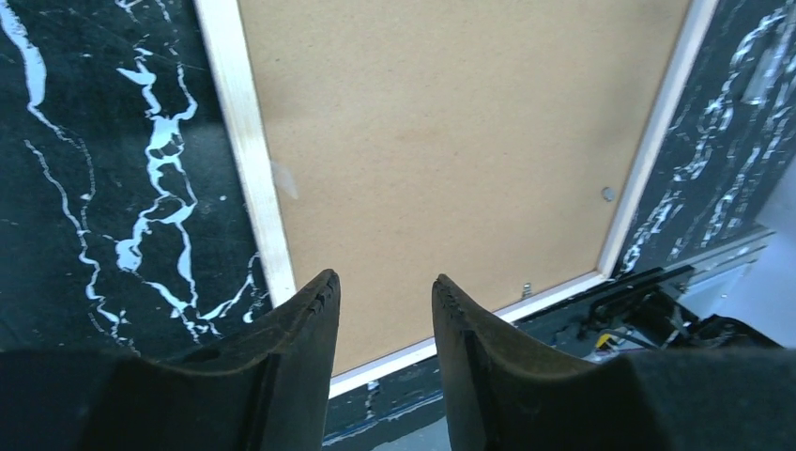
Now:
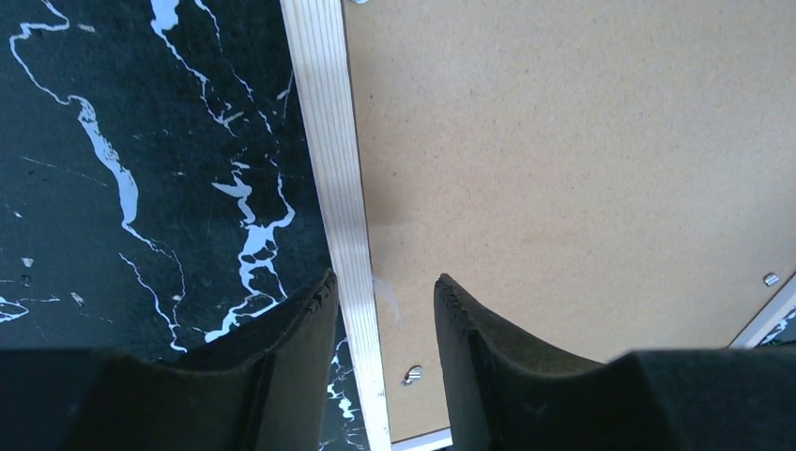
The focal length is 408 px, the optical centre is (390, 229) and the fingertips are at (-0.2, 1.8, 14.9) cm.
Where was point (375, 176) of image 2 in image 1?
[261, 61]
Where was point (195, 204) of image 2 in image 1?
[102, 89]
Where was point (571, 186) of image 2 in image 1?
[425, 84]
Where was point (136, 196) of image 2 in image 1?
[44, 76]
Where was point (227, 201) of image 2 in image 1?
[133, 88]
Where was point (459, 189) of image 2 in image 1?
[334, 79]
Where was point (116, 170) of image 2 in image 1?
[24, 46]
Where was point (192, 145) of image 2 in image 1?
[98, 26]
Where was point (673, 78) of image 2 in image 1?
out of view
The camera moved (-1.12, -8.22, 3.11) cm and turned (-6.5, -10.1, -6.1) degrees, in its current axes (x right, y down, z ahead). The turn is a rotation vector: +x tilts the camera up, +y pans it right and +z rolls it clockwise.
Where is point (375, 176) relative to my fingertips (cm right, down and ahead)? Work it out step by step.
Same point in image 1: (261, 61)
Lens distortion: small
With the camera's turn undone = (261, 61) rotated by (6.5, 10.1, 6.1) degrees = (353, 2)
Shift in y = 2 - 176 = -174 px
Pixels from centre = 2 - 229 = -227 px
Depth = (focal length * move down - pixels from centre * move ahead) / shift = (408 * (-8.22) - (-227) * 3.11) / (-174) = (-3353.76 - (-705.97)) / (-174) = -2647.79 / (-174) = 15.2 cm
Right of the camera = (x - centre x) * depth / focal length = (375 - 390) * 15.2 / 408 = -0.6 cm
Down from the camera = (y - centre y) * depth / focal length = (176 - 229) * 15.2 / 408 = -2.0 cm
From the fingertips = (right, down, depth) - fingertips = (-0.6, -2.0, 15.2) - (-0.2, 1.8, 14.9) = (-0.4, -3.8, 0.3) cm
Between the fingers? no
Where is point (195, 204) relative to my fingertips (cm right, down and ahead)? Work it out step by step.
Same point in image 1: (102, 89)
Lens distortion: small
With the camera's turn undone = (102, 89) rotated by (6.5, 10.1, 6.1) degrees = (205, 27)
Shift in y = 27 - 204 = -177 px
Pixels from centre = 27 - 229 = -202 px
Depth = (focal length * move down - pixels from centre * move ahead) / shift = (408 * (-8.22) - (-202) * 3.11) / (-177) = (-3353.76 - (-628.22)) / (-177) = -2725.54 / (-177) = 15.4 cm
Right of the camera = (x - centre x) * depth / focal length = (195 - 390) * 15.4 / 408 = -7.4 cm
Down from the camera = (y - centre y) * depth / focal length = (204 - 229) * 15.4 / 408 = -0.9 cm
From the fingertips = (right, down, depth) - fingertips = (-7.4, -0.9, 15.4) - (-0.2, 1.8, 14.9) = (-7.2, -2.7, 0.5) cm
Between the fingers? no
